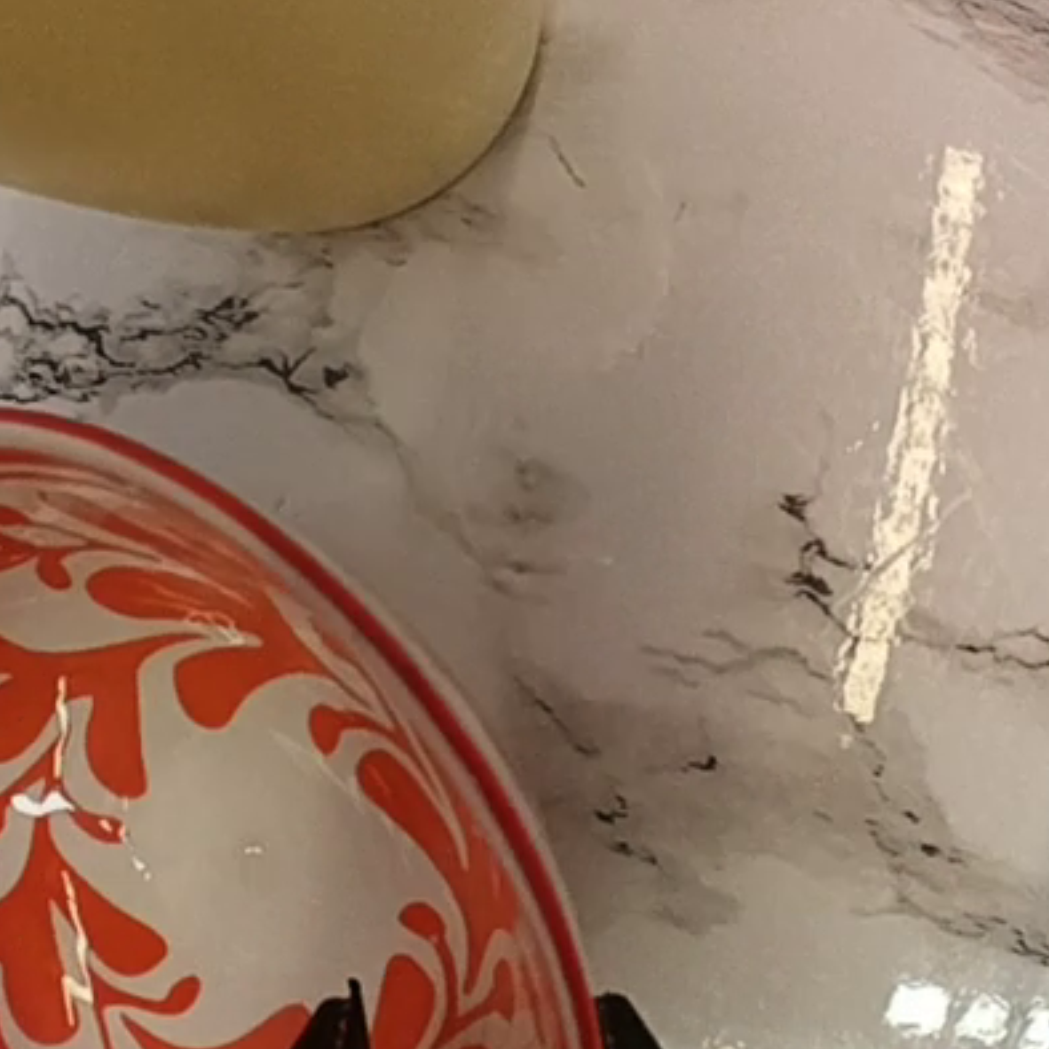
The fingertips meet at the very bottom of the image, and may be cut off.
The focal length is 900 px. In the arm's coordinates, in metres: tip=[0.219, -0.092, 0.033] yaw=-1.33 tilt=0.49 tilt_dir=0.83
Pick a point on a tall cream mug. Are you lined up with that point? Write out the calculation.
Tall cream mug: at (240, 70)
Where the gripper would land: (486, 1017)
Offset right in the picture: about -0.010 m
Offset up in the picture: about 0.095 m
Picture right, in the arm's axes = (cos(yaw), sin(yaw)) = (cos(-1.33), sin(-1.33)) = (0.238, -0.971)
Picture up, in the arm's axes = (-sin(yaw), cos(yaw)) = (0.971, 0.238)
Move = offset right * picture right + offset up * picture up = -0.010 * (0.238, -0.971) + 0.095 * (0.971, 0.238) = (0.090, 0.032) m
Goal = tip + move = (0.219, -0.092) + (0.090, 0.032) = (0.309, -0.060) m
Distance to move = sqrt(0.090^2 + 0.032^2) = 0.096 m
Lined up (within 0.02 m)? 0.096 >= 0.02, so no
